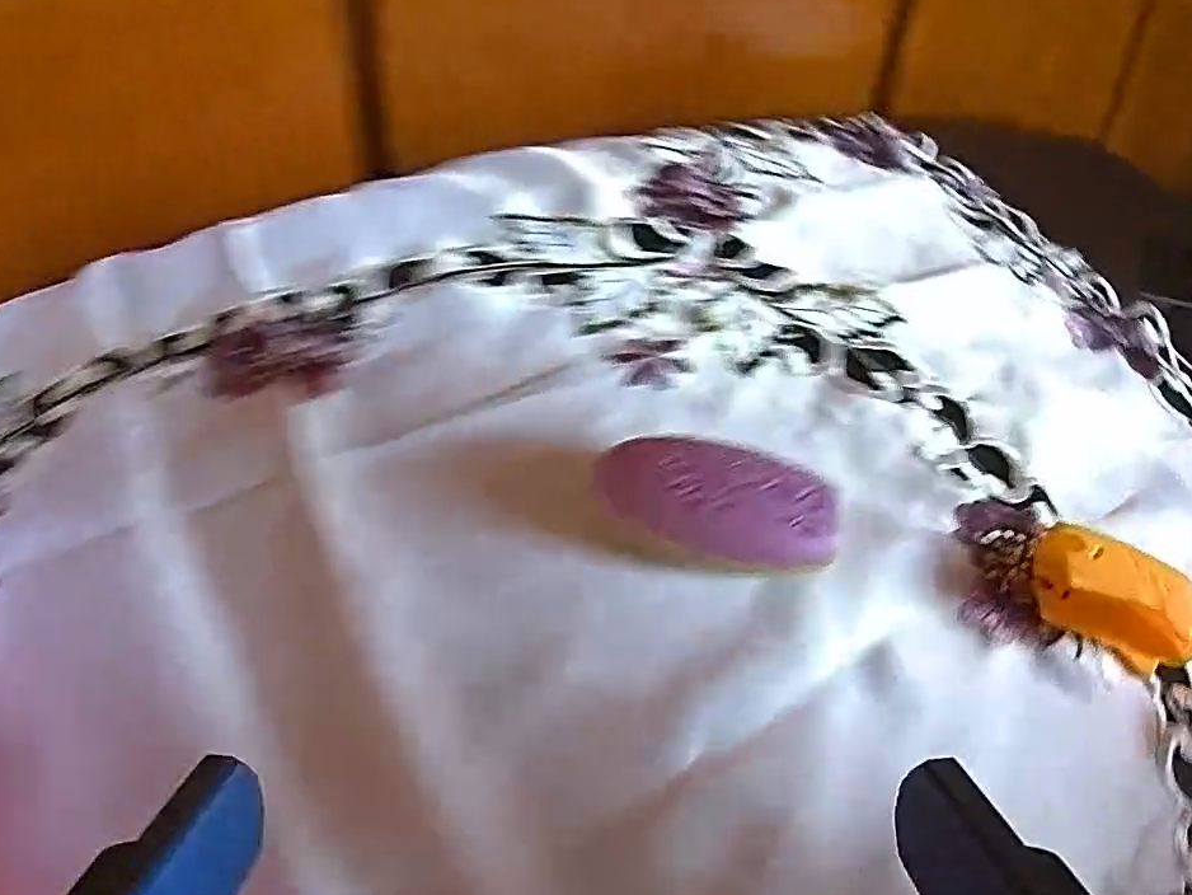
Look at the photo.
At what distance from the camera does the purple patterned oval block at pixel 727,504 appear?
Approximately 0.217 metres.

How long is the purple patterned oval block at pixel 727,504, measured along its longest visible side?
Approximately 0.074 metres.

